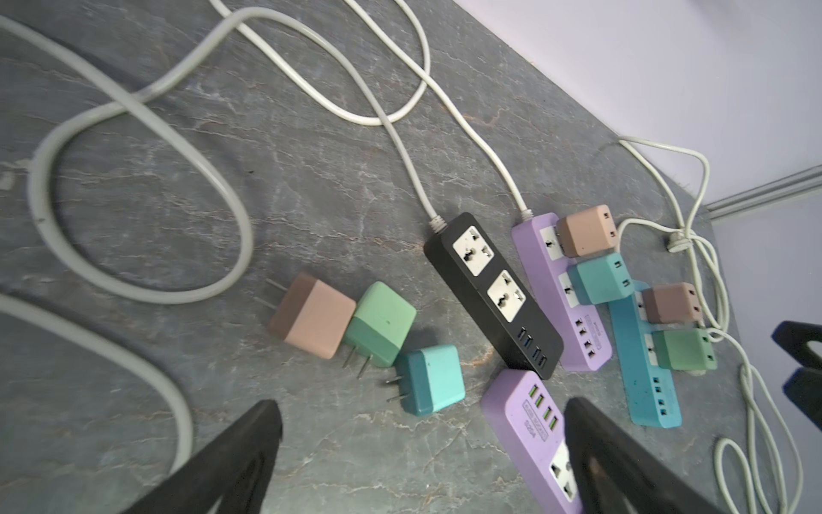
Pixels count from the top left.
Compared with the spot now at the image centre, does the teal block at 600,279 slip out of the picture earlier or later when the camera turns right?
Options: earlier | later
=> later
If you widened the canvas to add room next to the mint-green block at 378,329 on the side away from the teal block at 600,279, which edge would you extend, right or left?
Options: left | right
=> left
